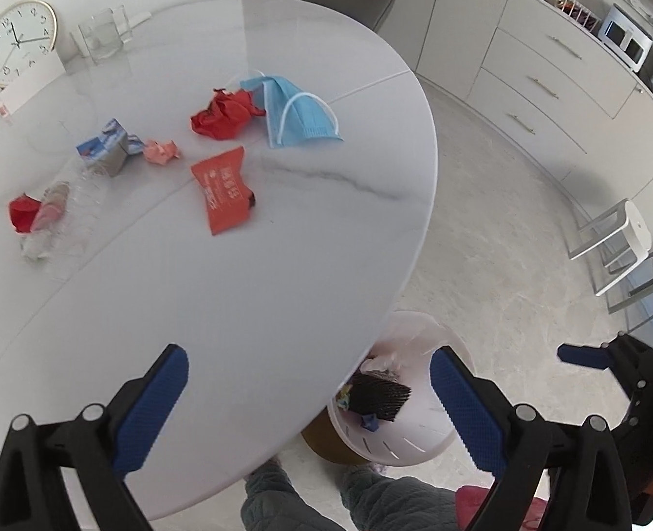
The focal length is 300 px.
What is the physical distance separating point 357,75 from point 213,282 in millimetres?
362

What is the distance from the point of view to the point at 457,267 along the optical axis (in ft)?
3.702

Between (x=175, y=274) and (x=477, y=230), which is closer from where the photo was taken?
(x=175, y=274)

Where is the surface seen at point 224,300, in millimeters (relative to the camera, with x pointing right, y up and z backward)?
(-82, -28, -232)

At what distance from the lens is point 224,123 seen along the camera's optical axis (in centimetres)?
29.3

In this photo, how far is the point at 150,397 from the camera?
7.4 cm

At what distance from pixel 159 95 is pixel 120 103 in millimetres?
77

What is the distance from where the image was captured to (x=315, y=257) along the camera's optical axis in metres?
0.254

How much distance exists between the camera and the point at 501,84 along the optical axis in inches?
51.08

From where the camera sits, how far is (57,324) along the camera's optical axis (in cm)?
20.2

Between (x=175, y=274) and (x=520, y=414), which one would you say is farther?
(x=175, y=274)

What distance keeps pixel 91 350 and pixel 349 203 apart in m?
0.279

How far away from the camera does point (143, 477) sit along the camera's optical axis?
0.162 m

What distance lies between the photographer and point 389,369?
614mm

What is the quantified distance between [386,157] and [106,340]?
33.4 cm

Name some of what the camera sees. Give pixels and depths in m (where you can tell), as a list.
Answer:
- clock (17, 43)
- orange packet (224, 191): 0.251 m
- small white stool (639, 227)
- blue face mask (300, 116): 0.290 m
- glass container (102, 40)
- pink scrap (161, 151): 0.272 m

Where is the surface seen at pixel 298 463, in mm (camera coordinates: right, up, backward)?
(-80, -622, -794)

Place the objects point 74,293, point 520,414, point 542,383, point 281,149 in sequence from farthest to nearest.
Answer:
point 542,383 → point 281,149 → point 74,293 → point 520,414
